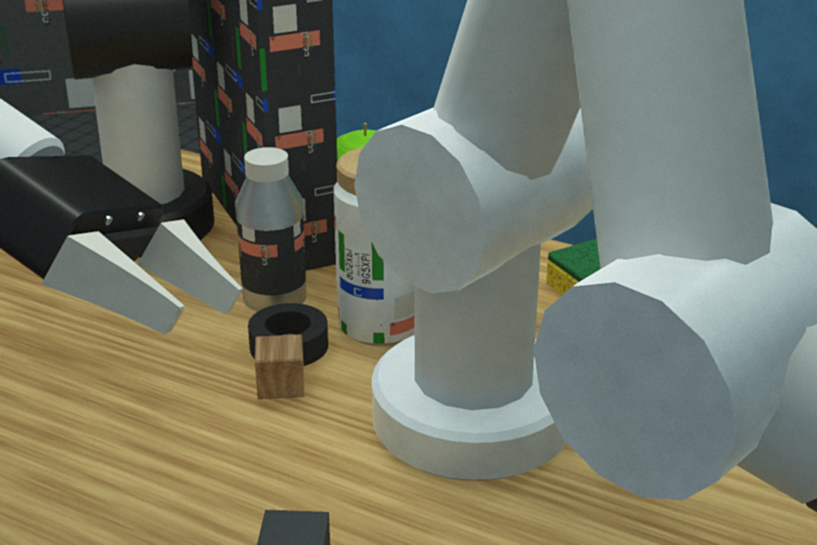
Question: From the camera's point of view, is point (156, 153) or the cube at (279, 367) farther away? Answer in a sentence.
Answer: Point (156, 153) is the more distant one.

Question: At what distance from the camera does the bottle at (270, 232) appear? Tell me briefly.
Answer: Estimated at 85.5 centimeters.

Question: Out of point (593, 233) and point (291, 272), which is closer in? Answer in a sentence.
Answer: Point (291, 272) is closest.

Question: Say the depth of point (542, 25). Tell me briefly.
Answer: 58.2 centimeters from the camera.

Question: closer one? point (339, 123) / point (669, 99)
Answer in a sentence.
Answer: Point (669, 99) is nearer.

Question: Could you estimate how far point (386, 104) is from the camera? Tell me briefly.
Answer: Roughly 140.8 centimeters.

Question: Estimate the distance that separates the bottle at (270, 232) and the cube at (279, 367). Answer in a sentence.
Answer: It comes to 11.6 centimeters.

